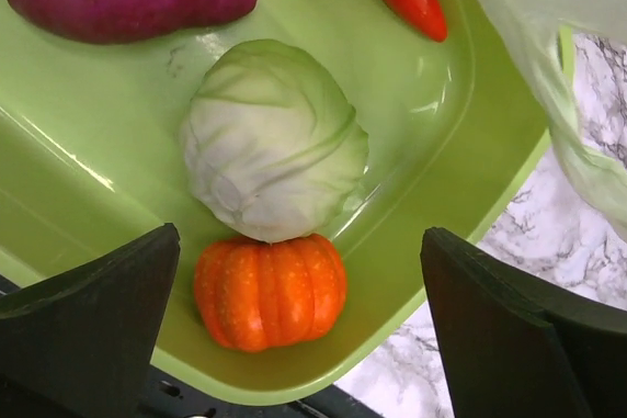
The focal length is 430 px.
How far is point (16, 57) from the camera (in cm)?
22.3
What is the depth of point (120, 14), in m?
0.193
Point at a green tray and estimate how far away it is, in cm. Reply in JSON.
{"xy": [73, 157], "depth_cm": 23.9}
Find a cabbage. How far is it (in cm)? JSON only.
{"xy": [274, 140], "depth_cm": 17.8}
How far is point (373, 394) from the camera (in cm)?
33.8
